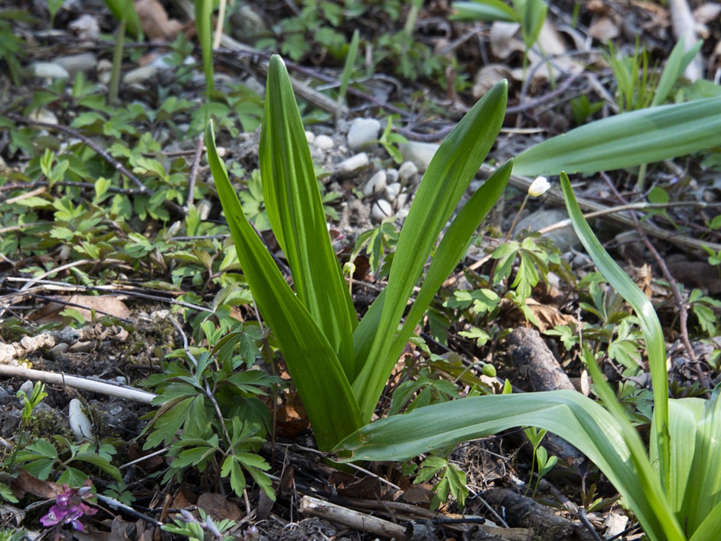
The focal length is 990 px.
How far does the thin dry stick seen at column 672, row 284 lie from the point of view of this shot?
30.4 inches.
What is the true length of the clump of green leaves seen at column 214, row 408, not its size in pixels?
3.9 inches.
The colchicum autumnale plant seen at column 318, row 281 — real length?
9.3 inches.
